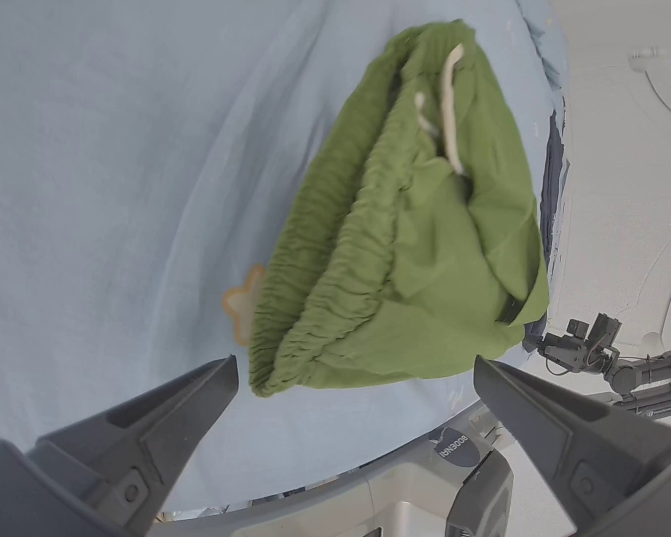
Question: how far away is the spot at pixel <411, 71> from the camera in this shot
Answer: Around 0.110 m.

Question: how far away is the spot at pixel <335, 174> from the camera in this shot
Answer: Around 0.107 m.

Question: how far away is the spot at pixel <228, 20> from the camera in this shot
Answer: Around 0.080 m.

Question: how far away is the spot at pixel <567, 253> from the camera in this shot
Answer: Around 0.742 m.

Question: how far away is the spot at pixel <256, 74> from the camera in this shot
Answer: Around 0.097 m.

Question: how far away is the spot at pixel <534, 145> from the camera in this shot
Answer: Around 0.414 m.

Question: What's the spatial distance between the spot at pixel <366, 447> and the spot at pixel <534, 145>?
Answer: My estimate is 0.610 m.

